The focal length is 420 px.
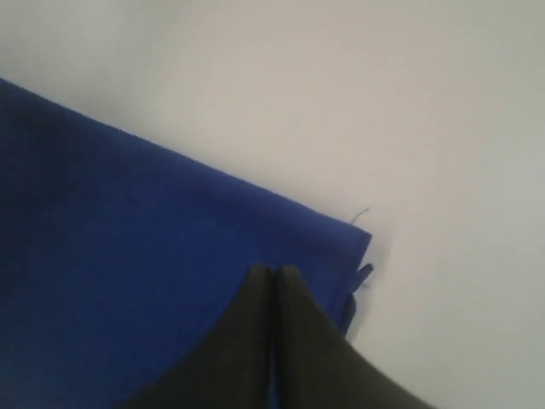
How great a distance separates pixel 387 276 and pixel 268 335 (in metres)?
0.16

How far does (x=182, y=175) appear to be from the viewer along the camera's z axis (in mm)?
245

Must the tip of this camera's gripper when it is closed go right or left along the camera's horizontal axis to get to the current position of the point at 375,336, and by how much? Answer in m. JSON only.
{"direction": "right", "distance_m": 0.058}

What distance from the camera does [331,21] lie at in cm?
29.0

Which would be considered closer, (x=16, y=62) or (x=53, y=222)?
(x=53, y=222)

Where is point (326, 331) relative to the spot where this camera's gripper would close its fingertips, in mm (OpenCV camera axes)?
(11, -4, -37)

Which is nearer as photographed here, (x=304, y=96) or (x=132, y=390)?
(x=132, y=390)

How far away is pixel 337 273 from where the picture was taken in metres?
0.23

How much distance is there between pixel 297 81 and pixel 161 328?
0.564 feet

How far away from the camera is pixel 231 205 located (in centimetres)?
24.1

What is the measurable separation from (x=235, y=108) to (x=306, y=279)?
11.8cm

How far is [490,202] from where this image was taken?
0.25 metres

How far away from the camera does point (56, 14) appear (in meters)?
0.30

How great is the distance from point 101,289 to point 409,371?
17.2cm

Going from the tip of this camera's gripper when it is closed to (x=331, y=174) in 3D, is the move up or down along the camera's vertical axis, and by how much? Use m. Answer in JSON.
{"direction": "up", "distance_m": 0.040}

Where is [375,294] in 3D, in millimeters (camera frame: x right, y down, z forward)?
(59, 60, 237)

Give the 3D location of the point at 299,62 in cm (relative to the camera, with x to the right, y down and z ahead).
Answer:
(1.9, -8.3, 28.1)

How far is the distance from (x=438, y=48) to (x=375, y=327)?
0.18m

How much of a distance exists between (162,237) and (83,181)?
0.06 m

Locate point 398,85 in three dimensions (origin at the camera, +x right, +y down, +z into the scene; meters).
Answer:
(0.082, -0.066, 0.273)

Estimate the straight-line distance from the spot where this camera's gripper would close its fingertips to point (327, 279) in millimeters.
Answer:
112

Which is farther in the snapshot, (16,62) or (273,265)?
(16,62)

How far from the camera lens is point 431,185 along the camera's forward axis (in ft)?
0.83

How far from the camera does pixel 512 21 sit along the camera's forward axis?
285 mm

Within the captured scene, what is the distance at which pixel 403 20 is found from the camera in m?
0.29
